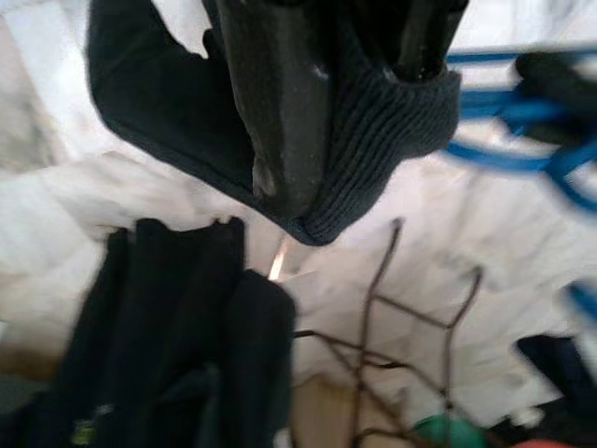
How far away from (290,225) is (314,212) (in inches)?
0.57

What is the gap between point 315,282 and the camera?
1237mm

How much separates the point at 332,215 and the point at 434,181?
1047 mm

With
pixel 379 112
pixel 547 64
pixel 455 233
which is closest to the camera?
pixel 379 112

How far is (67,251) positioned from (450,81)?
1194mm

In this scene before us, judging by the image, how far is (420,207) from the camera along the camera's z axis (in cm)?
110.2

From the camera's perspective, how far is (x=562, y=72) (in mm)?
205

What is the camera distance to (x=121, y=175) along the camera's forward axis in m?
0.925

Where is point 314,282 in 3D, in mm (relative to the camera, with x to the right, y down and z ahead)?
(52, 176, 1236)

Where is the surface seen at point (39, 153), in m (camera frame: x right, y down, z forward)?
(-0.603, -0.174, 0.870)

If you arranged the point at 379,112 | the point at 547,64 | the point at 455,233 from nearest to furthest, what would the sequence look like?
the point at 379,112, the point at 547,64, the point at 455,233

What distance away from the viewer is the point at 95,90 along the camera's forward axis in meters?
0.180

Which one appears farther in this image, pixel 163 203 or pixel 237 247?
pixel 163 203

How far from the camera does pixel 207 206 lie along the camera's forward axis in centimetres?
100.6

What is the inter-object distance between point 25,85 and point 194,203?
16.92 inches

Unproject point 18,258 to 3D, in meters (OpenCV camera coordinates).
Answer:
(-0.784, 0.083, 1.044)

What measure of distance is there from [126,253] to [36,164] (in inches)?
13.55

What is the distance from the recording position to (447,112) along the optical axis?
0.065m

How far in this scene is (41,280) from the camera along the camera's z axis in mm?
1102

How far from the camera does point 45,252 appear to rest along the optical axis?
1.042 metres

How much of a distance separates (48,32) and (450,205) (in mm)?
1056

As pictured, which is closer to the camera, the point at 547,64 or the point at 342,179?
the point at 342,179

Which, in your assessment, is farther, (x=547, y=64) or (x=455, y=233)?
(x=455, y=233)
